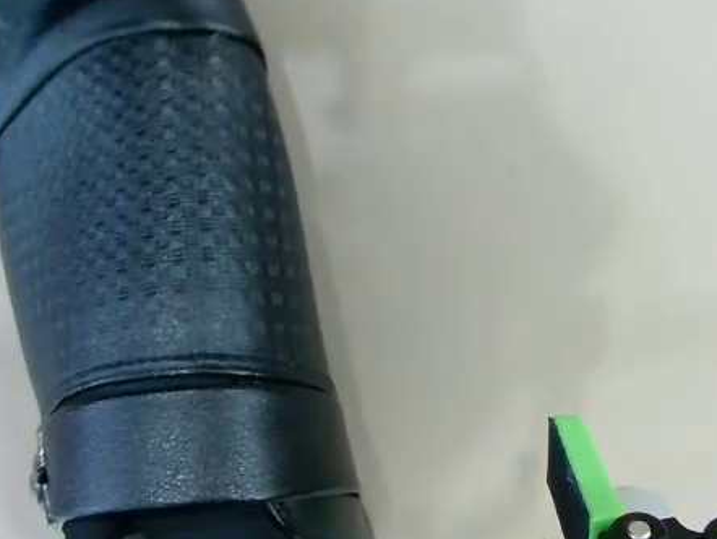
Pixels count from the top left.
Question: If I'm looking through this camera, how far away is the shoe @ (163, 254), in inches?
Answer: Looks like 4.5in.

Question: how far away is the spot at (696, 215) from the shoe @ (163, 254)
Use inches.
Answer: Somewhere around 6.7in.

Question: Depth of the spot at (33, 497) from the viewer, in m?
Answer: Approximately 0.206m.

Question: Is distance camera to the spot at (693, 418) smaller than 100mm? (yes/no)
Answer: no

